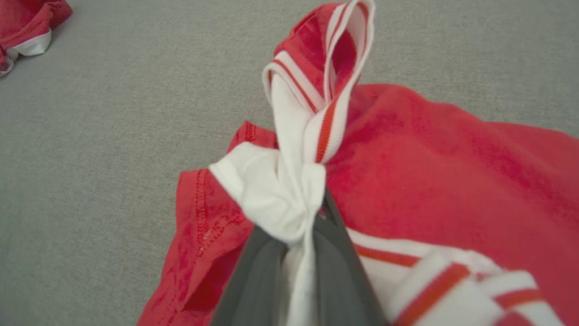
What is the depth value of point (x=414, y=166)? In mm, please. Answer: ~154 millimetres.
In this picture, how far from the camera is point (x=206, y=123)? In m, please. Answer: ~0.226 metres.
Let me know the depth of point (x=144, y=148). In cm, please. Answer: ~22.9 centimetres.
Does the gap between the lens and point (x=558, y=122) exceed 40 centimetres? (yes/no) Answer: No.
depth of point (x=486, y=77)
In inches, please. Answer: ~7.6 inches.
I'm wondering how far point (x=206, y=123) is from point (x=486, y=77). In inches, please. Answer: ~8.2 inches.
